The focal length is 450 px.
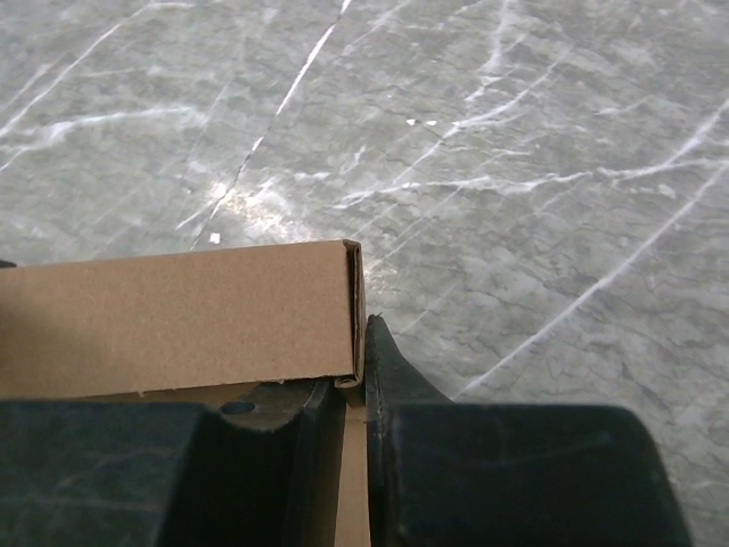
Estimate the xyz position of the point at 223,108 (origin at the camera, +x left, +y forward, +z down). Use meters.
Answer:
(0.084, 0.251, -0.091)

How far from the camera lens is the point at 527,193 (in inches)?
8.87

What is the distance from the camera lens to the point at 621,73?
0.23 m

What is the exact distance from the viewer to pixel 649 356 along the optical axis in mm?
206

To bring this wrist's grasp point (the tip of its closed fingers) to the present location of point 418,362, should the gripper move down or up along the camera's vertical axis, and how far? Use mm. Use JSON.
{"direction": "down", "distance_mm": 26}

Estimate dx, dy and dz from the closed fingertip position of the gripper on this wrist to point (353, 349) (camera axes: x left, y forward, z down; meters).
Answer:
(-0.001, -0.055, -0.002)

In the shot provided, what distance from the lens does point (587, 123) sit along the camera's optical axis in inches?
9.01

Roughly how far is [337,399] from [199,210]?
0.18 metres

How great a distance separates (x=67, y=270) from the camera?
9.6 centimetres

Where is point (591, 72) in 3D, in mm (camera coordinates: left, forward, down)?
(-115, 233, -104)

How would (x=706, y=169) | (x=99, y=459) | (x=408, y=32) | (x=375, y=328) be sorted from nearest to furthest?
(x=99, y=459) → (x=375, y=328) → (x=706, y=169) → (x=408, y=32)

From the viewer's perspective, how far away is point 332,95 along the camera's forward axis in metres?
0.25

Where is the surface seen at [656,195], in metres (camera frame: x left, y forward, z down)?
(-0.140, 0.219, -0.037)

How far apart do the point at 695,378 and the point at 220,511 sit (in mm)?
232

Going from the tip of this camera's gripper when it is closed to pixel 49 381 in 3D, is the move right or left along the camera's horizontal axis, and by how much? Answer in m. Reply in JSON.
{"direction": "left", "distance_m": 0.062}

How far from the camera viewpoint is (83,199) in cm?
25.0

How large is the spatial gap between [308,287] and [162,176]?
19.4cm

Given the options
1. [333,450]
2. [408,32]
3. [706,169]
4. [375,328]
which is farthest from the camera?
[408,32]

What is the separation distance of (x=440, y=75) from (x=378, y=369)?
0.20 meters

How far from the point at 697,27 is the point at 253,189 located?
24.9 centimetres

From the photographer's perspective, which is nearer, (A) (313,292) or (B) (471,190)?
(A) (313,292)

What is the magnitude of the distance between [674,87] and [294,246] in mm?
234

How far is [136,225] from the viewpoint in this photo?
0.24 meters

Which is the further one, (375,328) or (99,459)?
(375,328)

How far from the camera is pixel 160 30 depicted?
0.27 m

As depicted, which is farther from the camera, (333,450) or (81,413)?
(333,450)

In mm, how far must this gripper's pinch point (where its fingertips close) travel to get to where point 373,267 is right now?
80
